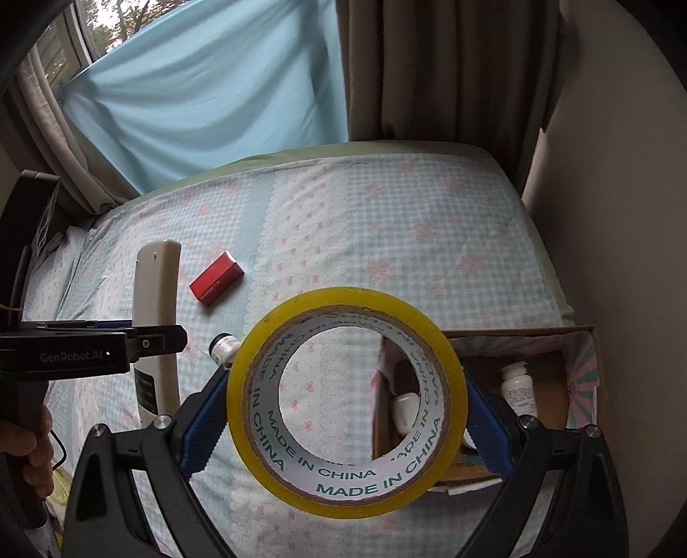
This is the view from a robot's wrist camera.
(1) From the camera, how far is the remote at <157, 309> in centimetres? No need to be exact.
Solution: The remote at <157, 309> has a depth from the camera of 15 centimeters.
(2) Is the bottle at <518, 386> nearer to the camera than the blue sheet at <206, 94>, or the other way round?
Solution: Weighing the blue sheet at <206, 94> against the bottle at <518, 386> for camera distance, the nearer is the bottle.
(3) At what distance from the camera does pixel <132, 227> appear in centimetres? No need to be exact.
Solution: The distance from the camera to pixel <132, 227> is 65 centimeters.
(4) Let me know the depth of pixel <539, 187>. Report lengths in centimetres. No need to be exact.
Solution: Along the camera's viewing axis, pixel <539, 187> is 60 centimeters out.
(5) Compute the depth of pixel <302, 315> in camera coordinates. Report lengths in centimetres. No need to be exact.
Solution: The distance from the camera to pixel <302, 315> comes out to 10 centimeters.
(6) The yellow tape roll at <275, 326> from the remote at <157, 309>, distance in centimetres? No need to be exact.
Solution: The 3D distance between the yellow tape roll at <275, 326> and the remote at <157, 309> comes to 11 centimeters.
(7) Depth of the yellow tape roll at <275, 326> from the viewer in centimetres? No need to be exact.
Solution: The yellow tape roll at <275, 326> sits 10 centimeters from the camera.
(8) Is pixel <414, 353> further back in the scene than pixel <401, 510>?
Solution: no
